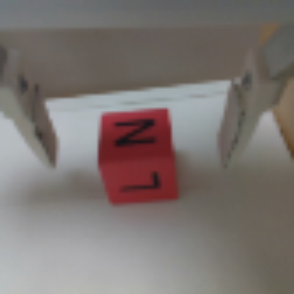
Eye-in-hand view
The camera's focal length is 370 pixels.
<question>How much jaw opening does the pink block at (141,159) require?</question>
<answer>approx. 3.1 centimeters</answer>
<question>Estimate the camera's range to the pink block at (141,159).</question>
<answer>approx. 15.4 centimeters</answer>
